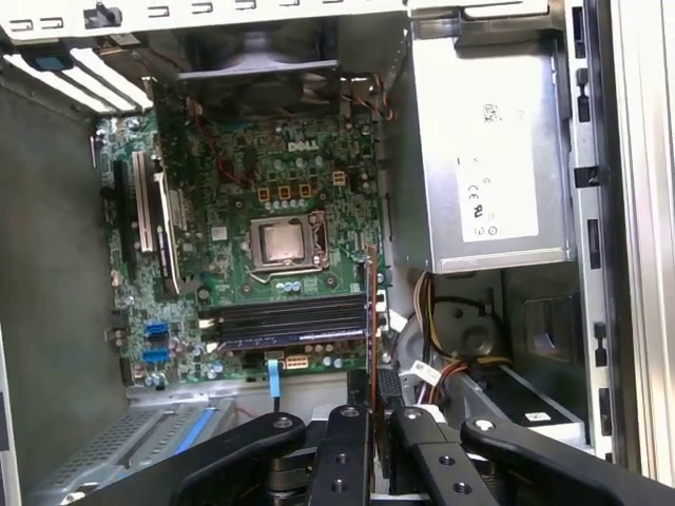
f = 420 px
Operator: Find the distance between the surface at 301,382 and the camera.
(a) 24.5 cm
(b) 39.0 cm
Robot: b
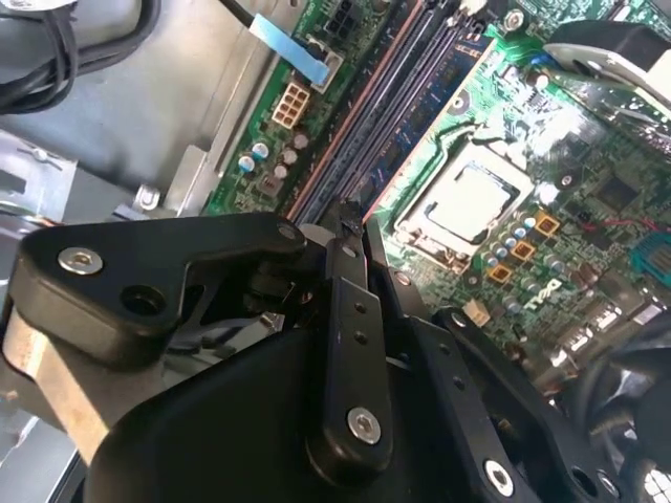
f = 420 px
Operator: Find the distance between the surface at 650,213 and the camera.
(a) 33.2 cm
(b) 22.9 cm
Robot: b
